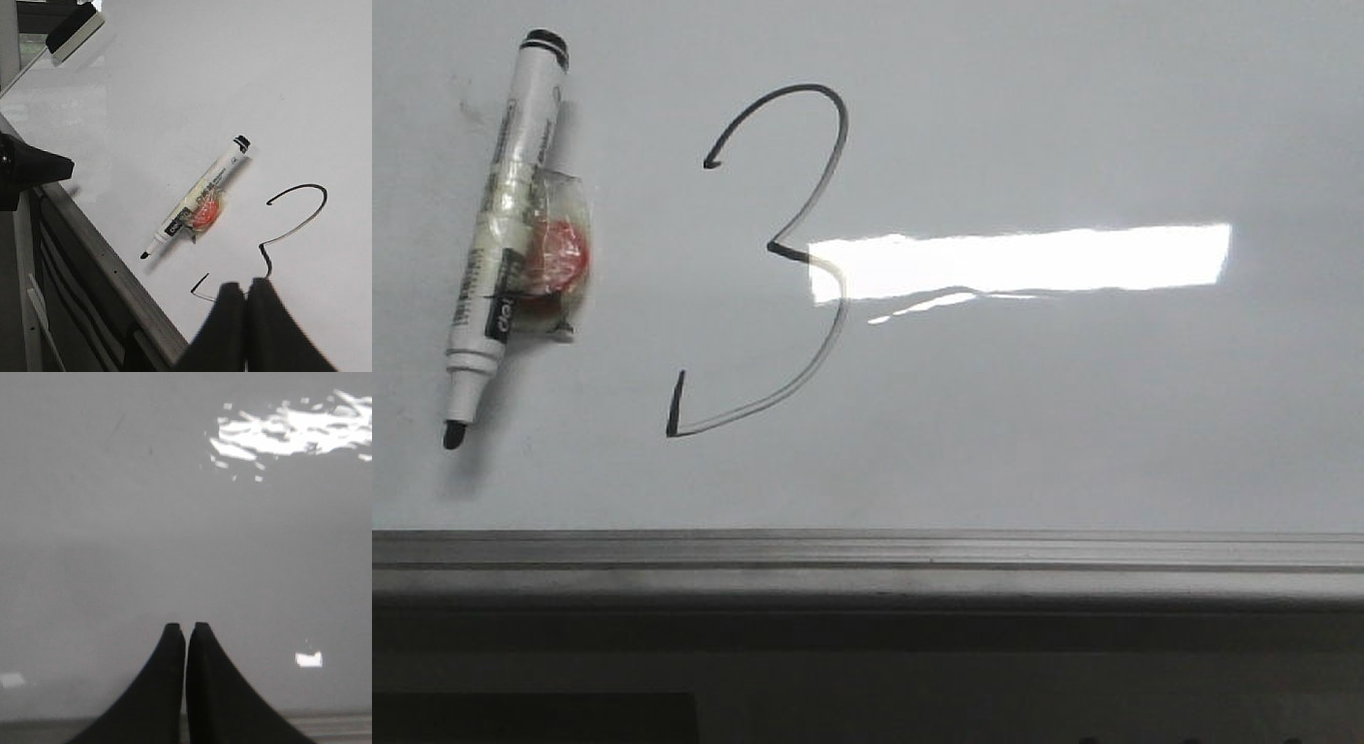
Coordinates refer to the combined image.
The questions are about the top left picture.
What's the minimum gripper opening that fits around the board eraser at column 75, row 28? In mm, please. A rough figure will do.
Answer:
52 millimetres
Tell me the distance between the camera and the pen at column 197, row 200. In mm, please. A rough figure will do.
Answer:
405 millimetres
